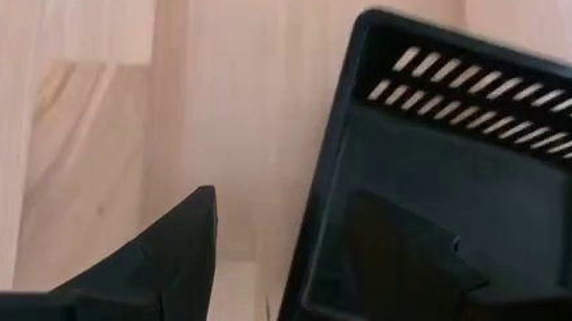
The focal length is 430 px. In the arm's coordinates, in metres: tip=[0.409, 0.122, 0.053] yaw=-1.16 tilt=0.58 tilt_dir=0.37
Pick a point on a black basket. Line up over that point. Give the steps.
Black basket: pixel (510, 144)
Spot straight below the gripper: (267, 209)
Offset right in the image ≈ 0.100 m
Offset up in the image ≈ 0.026 m
Image right, in the arm's axes = (cos(yaw), sin(yaw)) = (cos(-1.16), sin(-1.16)) = (0.399, -0.917)
Image up, in the arm's axes = (-sin(yaw), cos(yaw)) = (0.917, 0.399)
Move = offset right × image right + offset up × image up = 0.100 × (0.399, -0.917) + 0.026 × (0.917, 0.399) = (0.064, -0.081) m
Target = tip + move = (0.409, 0.122) + (0.064, -0.081) = (0.473, 0.041) m
Length of the move = √(0.064² + (-0.081)²) = 0.103 m
Already lined up (within 0.02 m)? 0.103 ≥ 0.02, so no
